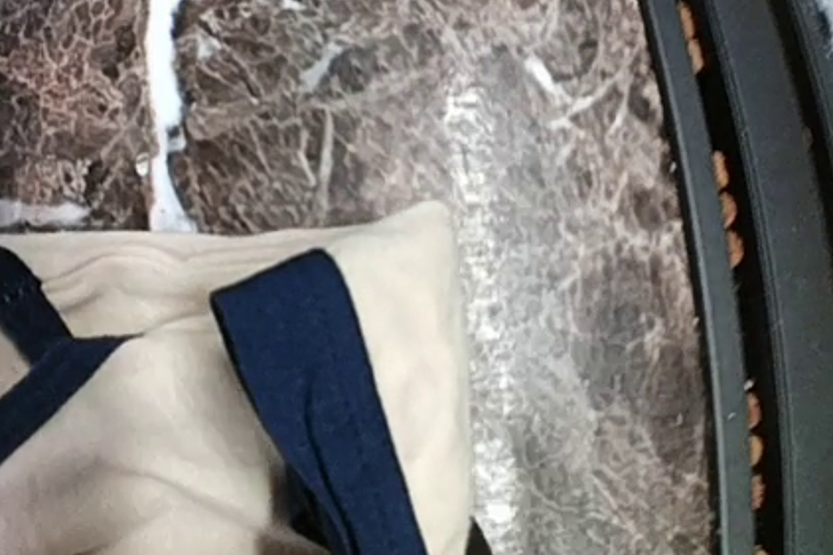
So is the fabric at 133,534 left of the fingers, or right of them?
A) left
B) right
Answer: A) left
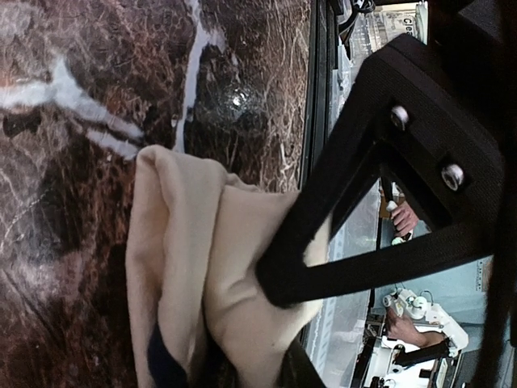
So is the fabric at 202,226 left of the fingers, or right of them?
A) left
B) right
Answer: A) left
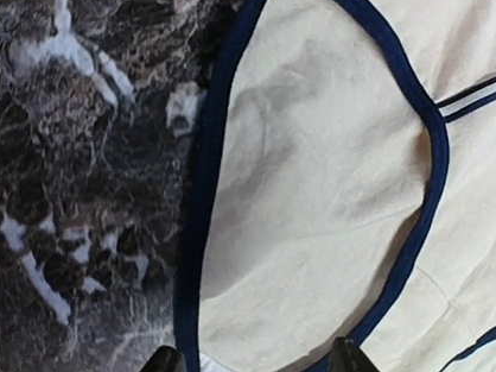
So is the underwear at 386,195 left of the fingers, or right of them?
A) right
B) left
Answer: A) right
